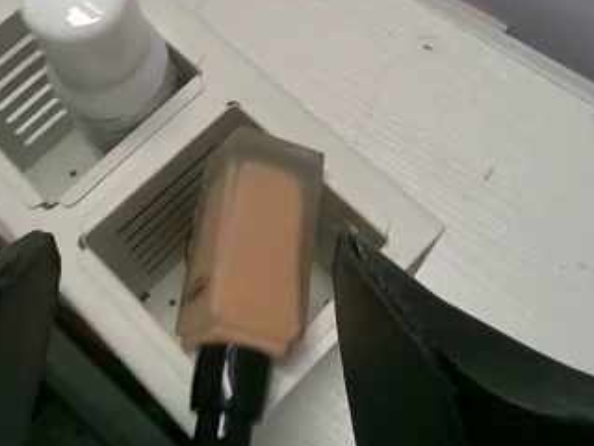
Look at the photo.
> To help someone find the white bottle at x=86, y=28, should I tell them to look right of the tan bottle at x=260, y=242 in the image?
no
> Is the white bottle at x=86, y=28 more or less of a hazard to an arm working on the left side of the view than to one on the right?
more
